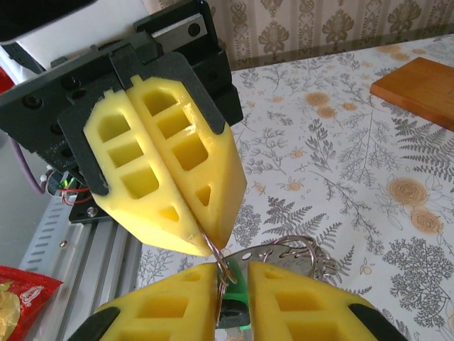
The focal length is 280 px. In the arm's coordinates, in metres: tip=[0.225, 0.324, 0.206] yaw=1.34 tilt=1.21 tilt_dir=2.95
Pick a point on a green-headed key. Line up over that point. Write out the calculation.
Green-headed key: pixel (232, 312)
Spot straight below the gripper: (236, 287)
Gap right in the picture ≈ -0.003 m
Gap up in the picture ≈ -0.006 m
Picture right, in the arm's axes = (cos(yaw), sin(yaw)) = (cos(1.34), sin(1.34)) = (0.229, 0.973)
Picture up, in the arm's axes = (-sin(yaw), cos(yaw)) = (-0.973, 0.229)
Move = gap right × picture right + gap up × picture up = -0.003 × (0.229, 0.973) + (-0.006) × (-0.973, 0.229) = (0.005, -0.004) m
New position = tip + move = (0.225, 0.324) + (0.005, -0.004) = (0.230, 0.320) m
Length of the move = √(0.005² + (-0.004)²) = 0.006 m
Lined up before moving (within 0.02 m)? 0.006 < 0.02, so yes
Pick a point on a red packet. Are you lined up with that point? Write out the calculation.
Red packet: pixel (14, 299)
Spot straight below the gripper: (236, 287)
Gap right in the picture ≈ -0.245 m
Gap up in the picture ≈ 0.065 m, ignoring height (the point only appears below the landing spot because of the viewpoint)
Picture right, in the arm's axes = (cos(yaw), sin(yaw)) = (cos(1.34), sin(1.34)) = (0.229, 0.973)
Picture up, in the arm's axes = (-sin(yaw), cos(yaw)) = (-0.973, 0.229)
Move = gap right × picture right + gap up × picture up = -0.245 × (0.229, 0.973) + 0.065 × (-0.973, 0.229) = (-0.119, -0.223) m
New position = tip + move = (0.225, 0.324) + (-0.119, -0.223) = (0.106, 0.101) m
Length of the move = √((-0.119)² + (-0.223)²) = 0.253 m
Lined up (within 0.02 m)? 0.253 ≥ 0.02, so no
